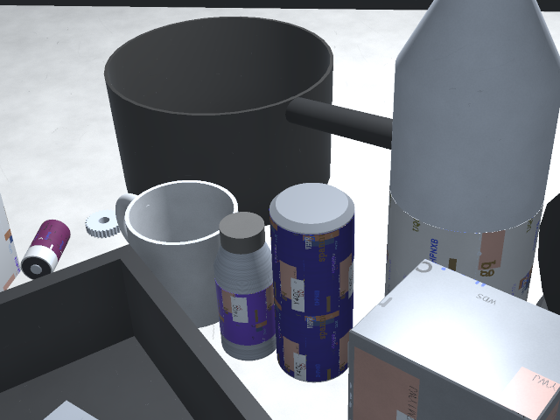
Estimate how far from the lens the gear at (102, 224) is. (in centimetres) Digits only. -> 73.3
How far does the spot at pixel (288, 33) lie from the point of view of this shot, in centimetres? Digits only. -> 81.0
The mug at (179, 223) is how far from the camera, in centimetres? Digits only. -> 67.3
In this picture, how far from the camera is the spot at pixel (528, 319), in centimetres? Digits only. -> 39.3
For this image, determine the depth of the battery at (45, 249). (in centimetres) Digits only. -> 67.8
From the camera, how far is the spot at pixel (361, 129), in centimetres? Digits only. -> 61.9
Estimate how far from the lens the bottle at (245, 288) is. (in centimetres) Digits only. -> 56.4
